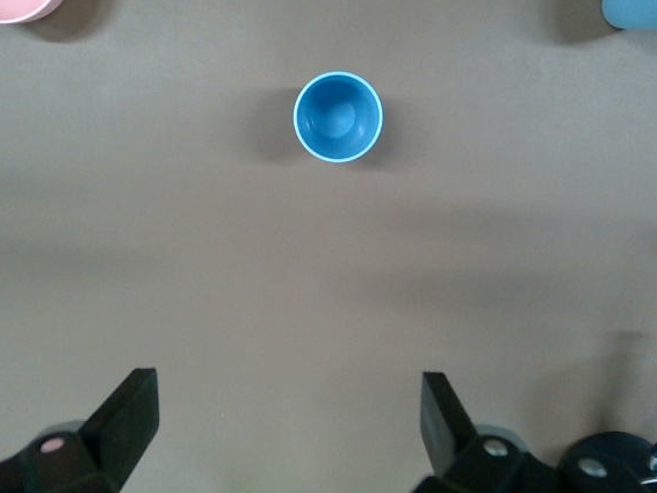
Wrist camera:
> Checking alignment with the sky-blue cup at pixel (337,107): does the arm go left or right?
right
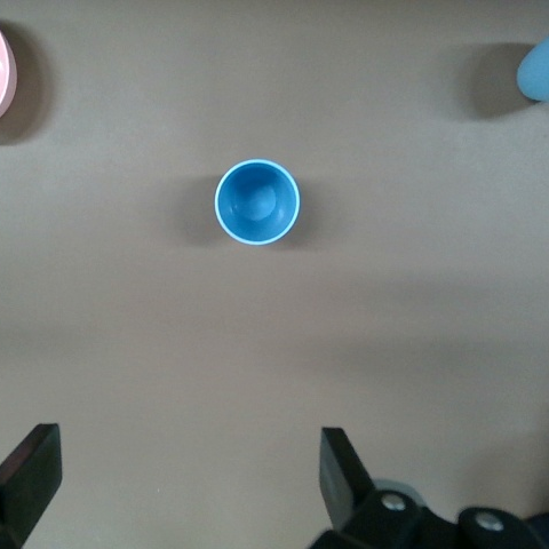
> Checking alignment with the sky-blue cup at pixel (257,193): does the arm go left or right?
right
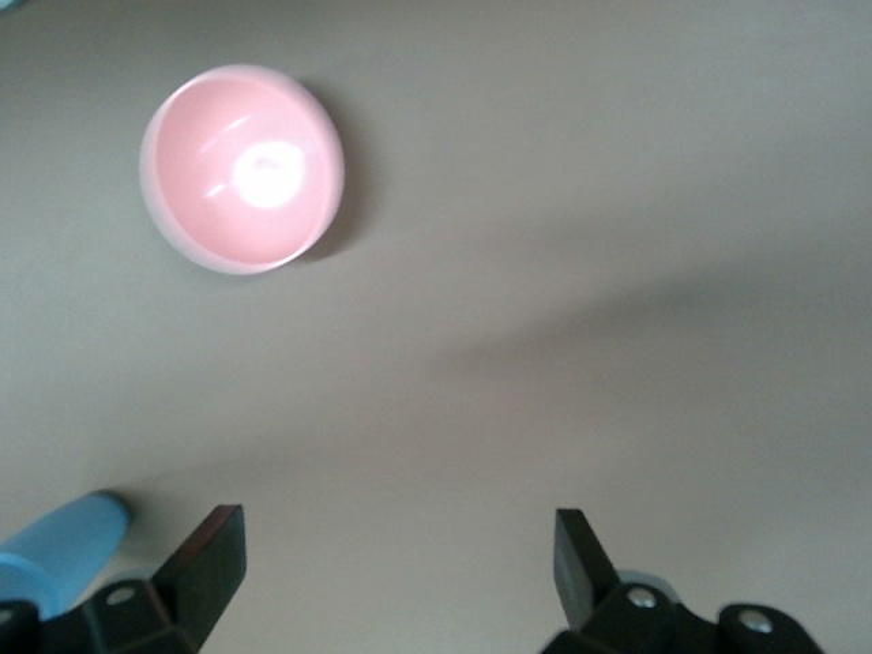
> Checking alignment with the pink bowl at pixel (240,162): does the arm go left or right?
left
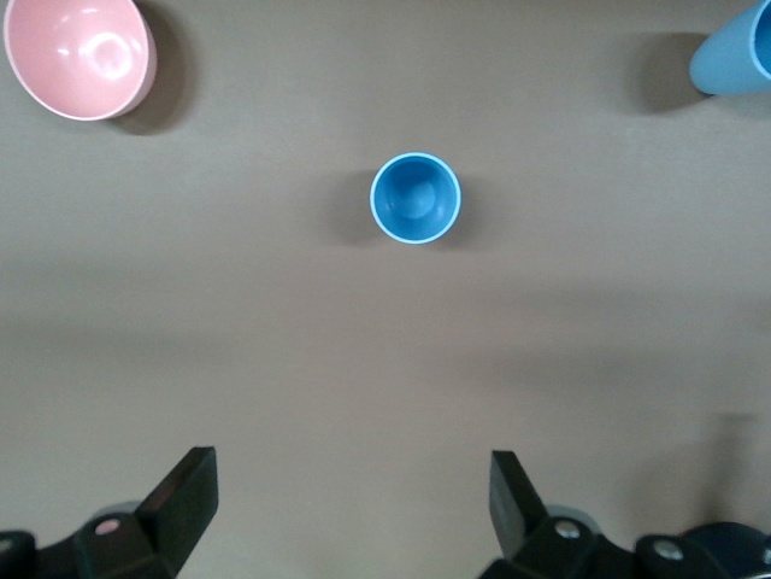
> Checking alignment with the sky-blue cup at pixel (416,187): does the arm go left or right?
right
